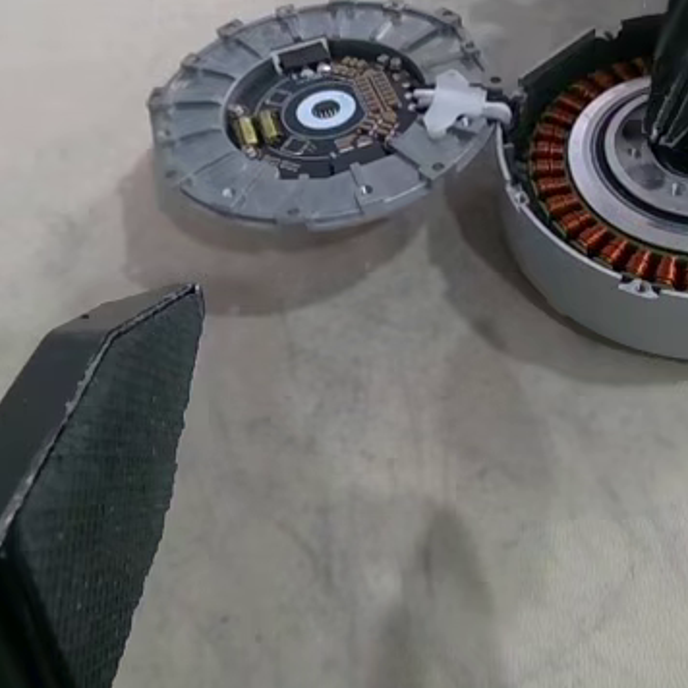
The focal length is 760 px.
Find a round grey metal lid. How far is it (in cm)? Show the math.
Position in the image: (288, 124)
Opposite edges: (156, 155), (481, 77)
Apparent size = sqrt((481 - 156)^2 + (155 - 77)^2) = 334 px
Actual size: about 8.8 cm
Depth = focal length * actual size / apparent size = 760 * 8.8 / 334 = 20.0 cm
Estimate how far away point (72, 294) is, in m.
0.216
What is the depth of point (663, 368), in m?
0.176
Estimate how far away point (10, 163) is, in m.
0.254
